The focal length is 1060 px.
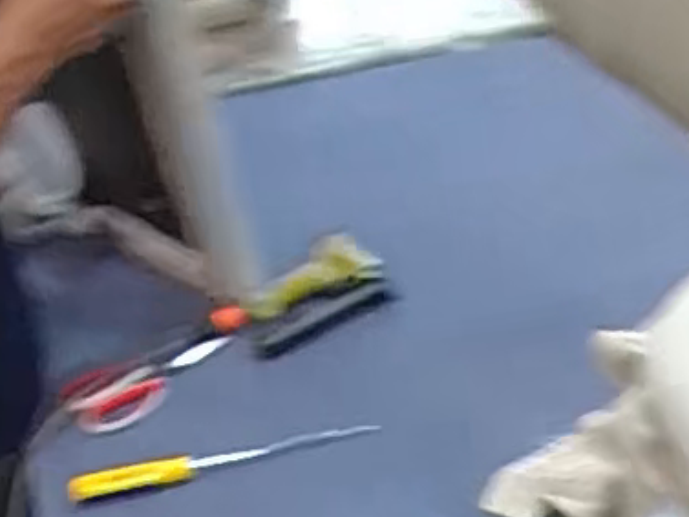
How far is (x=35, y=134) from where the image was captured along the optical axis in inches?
56.35

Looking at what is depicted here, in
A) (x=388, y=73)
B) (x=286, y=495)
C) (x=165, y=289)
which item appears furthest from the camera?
(x=388, y=73)

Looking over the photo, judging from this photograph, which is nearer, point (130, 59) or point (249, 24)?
point (130, 59)

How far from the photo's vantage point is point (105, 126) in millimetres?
1331

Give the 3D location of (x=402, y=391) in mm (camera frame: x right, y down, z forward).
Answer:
(62, 141, 1115)

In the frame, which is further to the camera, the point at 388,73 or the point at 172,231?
the point at 388,73

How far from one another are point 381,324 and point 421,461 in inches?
7.99

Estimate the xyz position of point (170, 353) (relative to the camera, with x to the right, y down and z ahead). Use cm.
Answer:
(-20.1, 11.1, 124.2)

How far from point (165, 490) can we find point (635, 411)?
46.8 centimetres

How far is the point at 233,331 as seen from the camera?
127.2 centimetres

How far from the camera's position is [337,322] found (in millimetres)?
1251

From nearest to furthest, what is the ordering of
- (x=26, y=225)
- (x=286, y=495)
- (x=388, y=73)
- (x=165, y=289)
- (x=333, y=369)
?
(x=286, y=495) < (x=333, y=369) < (x=165, y=289) < (x=26, y=225) < (x=388, y=73)

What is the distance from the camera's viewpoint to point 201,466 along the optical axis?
1078 mm

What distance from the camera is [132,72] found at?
1211 millimetres

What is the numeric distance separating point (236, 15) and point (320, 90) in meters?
0.231

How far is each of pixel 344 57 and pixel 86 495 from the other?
116.5 centimetres

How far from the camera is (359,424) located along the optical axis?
110.2 centimetres

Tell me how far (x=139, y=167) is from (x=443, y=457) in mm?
547

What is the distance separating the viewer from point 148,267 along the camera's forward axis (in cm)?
143.0

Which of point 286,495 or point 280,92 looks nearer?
point 286,495

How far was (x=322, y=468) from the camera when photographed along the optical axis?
3.538ft

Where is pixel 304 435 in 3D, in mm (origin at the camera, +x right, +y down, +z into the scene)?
(-42, 184, 1101)

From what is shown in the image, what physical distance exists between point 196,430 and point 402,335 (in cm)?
24.9
